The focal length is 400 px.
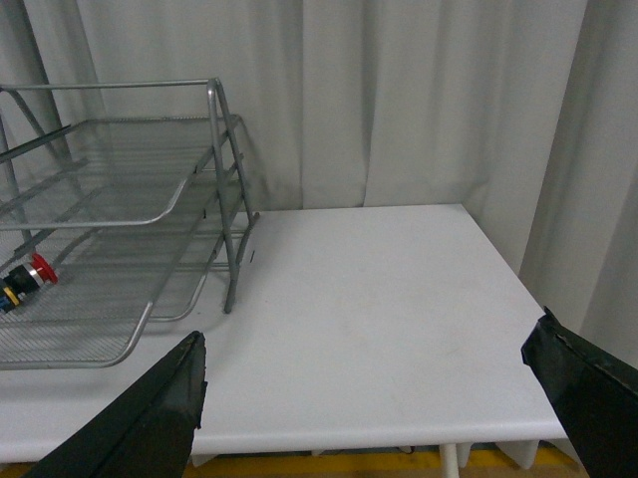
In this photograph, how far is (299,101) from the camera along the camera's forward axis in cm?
64.8

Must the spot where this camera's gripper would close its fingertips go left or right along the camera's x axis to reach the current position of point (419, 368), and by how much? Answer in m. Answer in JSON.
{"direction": "right", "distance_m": 0.100}

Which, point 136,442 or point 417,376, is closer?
point 136,442

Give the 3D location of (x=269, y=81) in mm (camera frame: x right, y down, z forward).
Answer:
(-79, -258, 626)

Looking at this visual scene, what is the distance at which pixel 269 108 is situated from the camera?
0.65 meters

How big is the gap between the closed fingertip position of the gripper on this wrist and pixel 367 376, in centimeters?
34.4

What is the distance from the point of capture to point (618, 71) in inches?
23.59

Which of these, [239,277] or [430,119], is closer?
[239,277]

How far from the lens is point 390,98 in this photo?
63.8 centimetres

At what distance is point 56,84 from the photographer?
61.1 centimetres

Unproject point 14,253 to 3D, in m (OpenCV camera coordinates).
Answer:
(-0.396, 0.013, 0.510)

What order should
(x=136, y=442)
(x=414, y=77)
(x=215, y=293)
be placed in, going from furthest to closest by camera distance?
(x=414, y=77)
(x=215, y=293)
(x=136, y=442)

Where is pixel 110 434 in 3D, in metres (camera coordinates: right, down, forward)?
(-0.036, 0.032, 0.067)

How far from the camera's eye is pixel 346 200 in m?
0.75

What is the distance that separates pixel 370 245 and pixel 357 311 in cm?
16.5

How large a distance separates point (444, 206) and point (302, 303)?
38.4 cm

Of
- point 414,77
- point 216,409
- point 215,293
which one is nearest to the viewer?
point 216,409

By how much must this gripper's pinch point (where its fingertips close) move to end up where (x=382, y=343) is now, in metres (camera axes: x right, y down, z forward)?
(0.066, 0.094, 0.363)

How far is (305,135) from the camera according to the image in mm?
674

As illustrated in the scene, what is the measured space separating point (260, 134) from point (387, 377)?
44.9cm

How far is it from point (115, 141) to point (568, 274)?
85.5cm

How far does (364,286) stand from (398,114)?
29.8cm

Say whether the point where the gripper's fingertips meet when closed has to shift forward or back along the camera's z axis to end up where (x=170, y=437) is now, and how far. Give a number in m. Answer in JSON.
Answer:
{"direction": "back", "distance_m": 0.020}

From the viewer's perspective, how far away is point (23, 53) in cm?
59.6

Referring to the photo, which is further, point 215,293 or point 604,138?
point 604,138

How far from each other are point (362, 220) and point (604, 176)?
40.6 centimetres

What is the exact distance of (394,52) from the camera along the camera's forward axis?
1.975 ft
